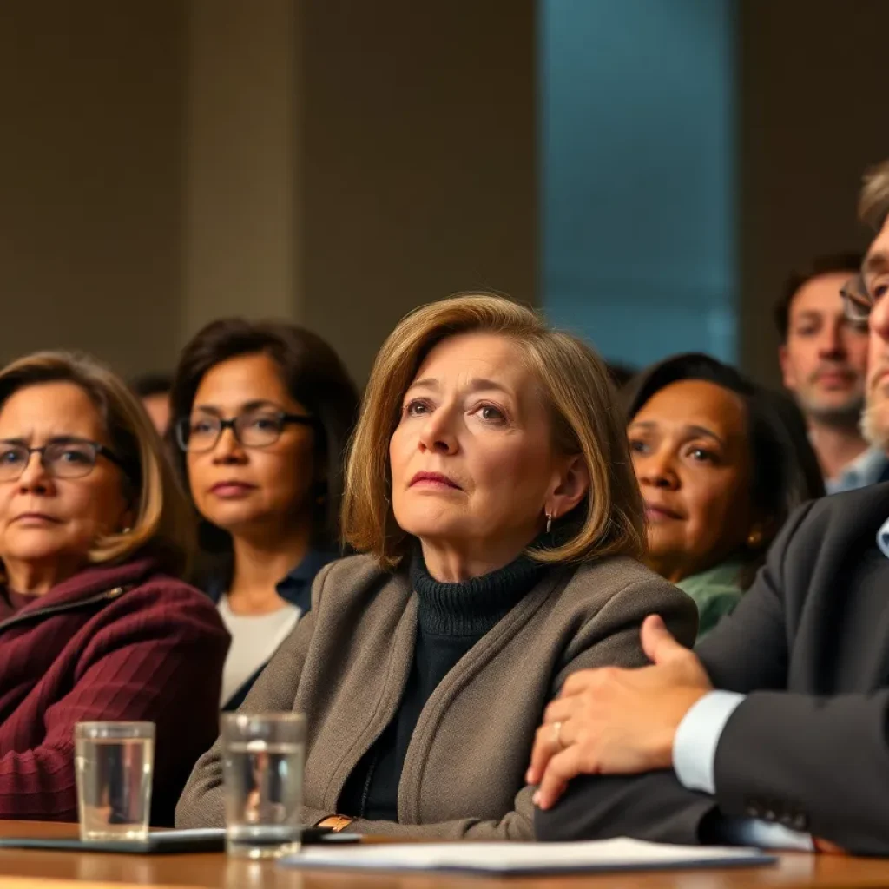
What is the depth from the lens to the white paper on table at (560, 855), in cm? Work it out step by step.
Opposite edges: (286, 864), (763, 851)
Physical span parallel to the image plane ≈ 29.2 cm
Span in pixels = √((763 - 286)² + (864 - 851)²) = 477 px
Focal length ≈ 5690 px
Distance = focal length · physical span / span in pixels = 5690 · 29.2 / 477 = 348.3 cm
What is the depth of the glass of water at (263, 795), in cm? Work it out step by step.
Opposite edges: (263, 713), (266, 858)
Physical span parallel to the image plane ≈ 9.0 cm
Span in pixels = √((266 - 263)² + (858 - 713)²) = 145 px
Distance = focal length · physical span / span in pixels = 5690 · 9.0 / 145 = 353.2 cm
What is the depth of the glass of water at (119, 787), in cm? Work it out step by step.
Opposite edges: (115, 722), (115, 839)
Physical span parallel to the image plane ≈ 7.5 cm
Span in pixels = 839 - 722 = 117 px
Distance = focal length · physical span / span in pixels = 5690 · 7.5 / 117 = 364.7 cm
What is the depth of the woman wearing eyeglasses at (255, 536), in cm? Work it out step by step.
Opposite edges: (250, 320), (236, 708)
Physical span parallel to the image plane ≈ 31.4 cm
Span in pixels = √((250 - 236)² + (708 - 320)²) = 388 px
Distance = focal length · physical span / span in pixels = 5690 · 31.4 / 388 = 460.5 cm
